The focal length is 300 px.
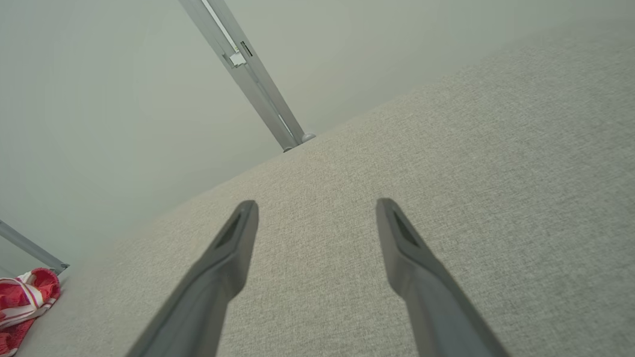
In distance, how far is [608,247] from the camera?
15.9 cm

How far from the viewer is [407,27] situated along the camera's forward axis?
1.905 feet

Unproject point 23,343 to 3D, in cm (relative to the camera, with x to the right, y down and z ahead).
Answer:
(-43.4, 24.4, 39.5)

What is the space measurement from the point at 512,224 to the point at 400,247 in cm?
14.5

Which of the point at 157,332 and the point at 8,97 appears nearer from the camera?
the point at 157,332

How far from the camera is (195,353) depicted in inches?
2.37

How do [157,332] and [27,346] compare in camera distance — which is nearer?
[157,332]

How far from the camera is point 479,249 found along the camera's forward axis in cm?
18.9

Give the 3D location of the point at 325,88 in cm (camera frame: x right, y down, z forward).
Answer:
(1.6, -19.5, 64.7)

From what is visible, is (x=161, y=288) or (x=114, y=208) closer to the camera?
(x=161, y=288)

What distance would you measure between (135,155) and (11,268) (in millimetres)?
729

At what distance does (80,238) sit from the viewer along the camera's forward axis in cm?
86.1

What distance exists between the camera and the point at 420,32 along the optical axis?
587 millimetres

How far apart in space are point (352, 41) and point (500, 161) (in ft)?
1.471

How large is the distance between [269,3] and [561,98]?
1.602 ft

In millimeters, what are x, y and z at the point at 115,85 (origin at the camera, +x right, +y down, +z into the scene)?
(-429, -197, 608)

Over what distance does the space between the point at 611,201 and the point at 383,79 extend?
1.697 ft

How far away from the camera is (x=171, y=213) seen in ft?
1.530

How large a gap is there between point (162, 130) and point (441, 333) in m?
0.733

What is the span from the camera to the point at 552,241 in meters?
0.173

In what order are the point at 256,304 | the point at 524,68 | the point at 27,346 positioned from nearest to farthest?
the point at 256,304, the point at 524,68, the point at 27,346

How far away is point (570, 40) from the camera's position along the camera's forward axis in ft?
1.007

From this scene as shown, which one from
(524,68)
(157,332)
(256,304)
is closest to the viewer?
(157,332)
